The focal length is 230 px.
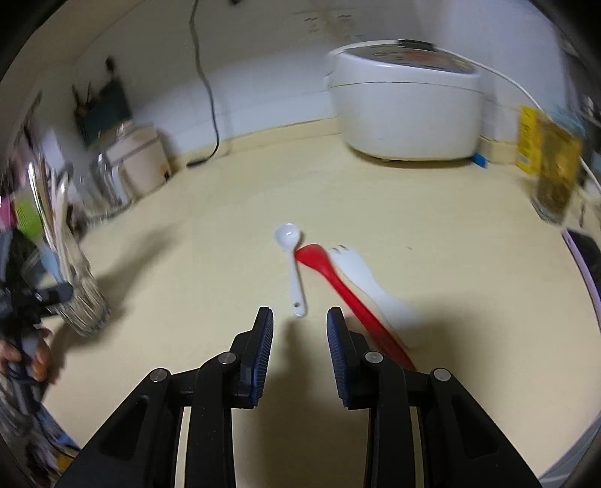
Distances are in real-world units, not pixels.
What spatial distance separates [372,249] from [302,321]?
90 millimetres

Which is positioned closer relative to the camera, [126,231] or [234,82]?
[126,231]

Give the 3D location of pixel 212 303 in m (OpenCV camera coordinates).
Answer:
(-0.073, 0.040, 0.188)

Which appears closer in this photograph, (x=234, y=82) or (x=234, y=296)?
(x=234, y=296)

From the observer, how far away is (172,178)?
57.9 centimetres

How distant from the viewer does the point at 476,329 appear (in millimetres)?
114

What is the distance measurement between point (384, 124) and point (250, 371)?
31.5cm

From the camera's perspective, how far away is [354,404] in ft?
0.216

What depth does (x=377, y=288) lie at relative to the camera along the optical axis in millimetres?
163

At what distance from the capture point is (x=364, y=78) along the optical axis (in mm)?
218

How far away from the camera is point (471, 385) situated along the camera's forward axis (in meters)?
0.090

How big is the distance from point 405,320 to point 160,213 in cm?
45.2

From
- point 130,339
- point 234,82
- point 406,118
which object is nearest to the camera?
point 130,339

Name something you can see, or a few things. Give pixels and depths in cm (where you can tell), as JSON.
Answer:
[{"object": "yellow-labelled jar", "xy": [552, 176]}, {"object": "white rice cooker", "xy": [406, 113], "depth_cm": 22.9}, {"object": "beige appliance", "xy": [139, 161], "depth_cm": 47.8}, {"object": "black cable", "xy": [212, 103]}, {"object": "red spoon", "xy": [338, 282], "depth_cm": 17.3}, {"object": "counter", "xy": [188, 263], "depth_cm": 24.2}]

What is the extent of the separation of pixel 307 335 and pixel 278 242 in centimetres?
10.8

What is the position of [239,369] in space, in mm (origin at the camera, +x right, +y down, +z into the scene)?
(-21, 41, 74)

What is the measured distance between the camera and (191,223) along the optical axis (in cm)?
32.2

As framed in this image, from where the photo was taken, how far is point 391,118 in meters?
0.245
